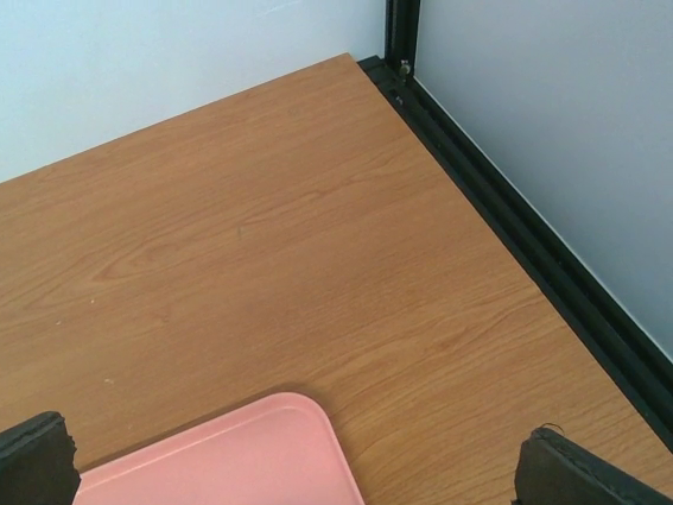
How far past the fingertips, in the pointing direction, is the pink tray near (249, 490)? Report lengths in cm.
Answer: 15.9 cm.
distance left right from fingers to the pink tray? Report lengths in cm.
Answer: 3.5 cm left.
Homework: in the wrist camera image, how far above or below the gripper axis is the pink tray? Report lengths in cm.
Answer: 20.0 cm down.
